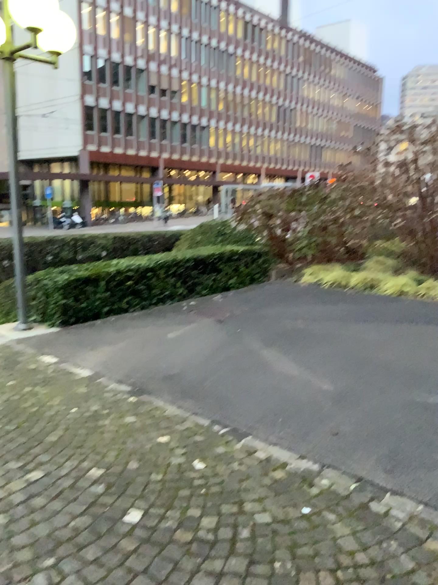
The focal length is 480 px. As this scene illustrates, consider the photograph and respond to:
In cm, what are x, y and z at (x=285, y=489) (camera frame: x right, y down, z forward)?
(36, 110, 262)

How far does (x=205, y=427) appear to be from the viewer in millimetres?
3348

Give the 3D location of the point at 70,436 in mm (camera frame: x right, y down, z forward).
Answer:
(-978, 996, 3217)

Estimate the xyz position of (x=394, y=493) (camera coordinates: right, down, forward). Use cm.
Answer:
(95, 111, 260)

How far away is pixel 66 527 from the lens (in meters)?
2.31

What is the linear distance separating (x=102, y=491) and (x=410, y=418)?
220 centimetres

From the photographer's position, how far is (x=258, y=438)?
3193mm

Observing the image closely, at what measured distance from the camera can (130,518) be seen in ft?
7.76

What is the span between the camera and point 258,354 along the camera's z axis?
4.95 meters

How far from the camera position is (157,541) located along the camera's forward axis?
2.21 metres

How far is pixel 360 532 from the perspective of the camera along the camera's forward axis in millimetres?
2281

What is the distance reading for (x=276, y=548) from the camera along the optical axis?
2162 mm

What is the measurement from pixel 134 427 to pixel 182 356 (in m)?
1.55

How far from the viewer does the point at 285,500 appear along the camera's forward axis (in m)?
2.52

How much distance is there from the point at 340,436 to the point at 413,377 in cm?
147

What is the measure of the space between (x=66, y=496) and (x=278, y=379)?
2.18m

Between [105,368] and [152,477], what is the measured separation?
1.94m
